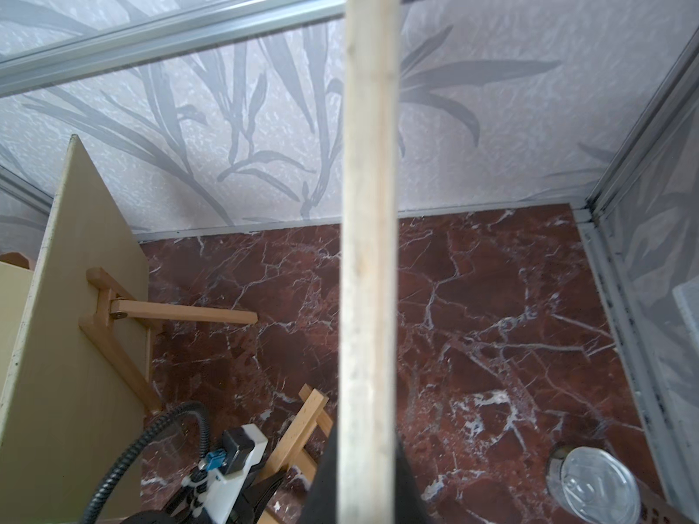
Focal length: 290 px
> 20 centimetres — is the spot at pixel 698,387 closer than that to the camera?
No.
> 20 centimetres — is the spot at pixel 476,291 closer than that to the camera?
No.
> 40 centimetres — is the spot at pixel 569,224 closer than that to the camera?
No.
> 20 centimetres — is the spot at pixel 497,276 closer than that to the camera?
No.
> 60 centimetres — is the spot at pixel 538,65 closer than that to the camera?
Yes.
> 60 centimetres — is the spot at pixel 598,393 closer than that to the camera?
Yes.
